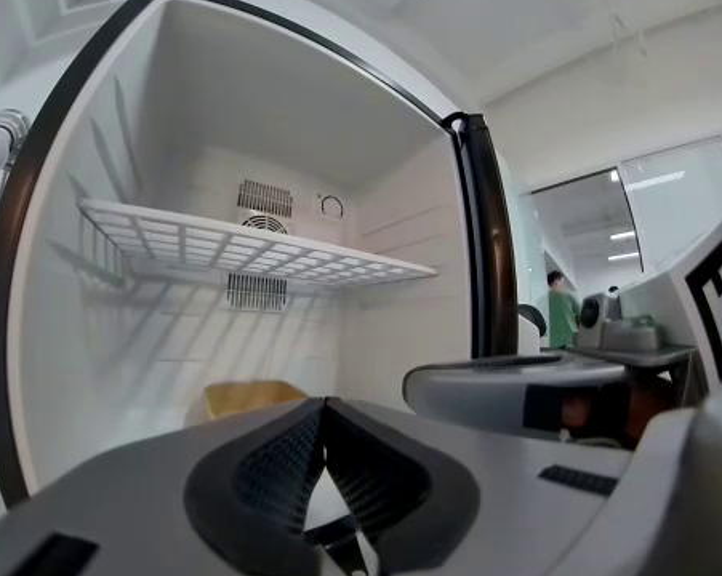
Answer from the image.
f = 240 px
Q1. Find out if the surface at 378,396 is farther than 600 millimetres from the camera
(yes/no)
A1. no

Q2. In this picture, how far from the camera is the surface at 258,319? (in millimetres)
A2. 321 millimetres

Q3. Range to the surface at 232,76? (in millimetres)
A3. 182 millimetres

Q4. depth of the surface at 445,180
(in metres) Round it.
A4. 0.31 metres

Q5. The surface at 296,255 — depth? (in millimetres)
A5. 219 millimetres

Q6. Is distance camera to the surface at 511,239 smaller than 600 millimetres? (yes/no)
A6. yes

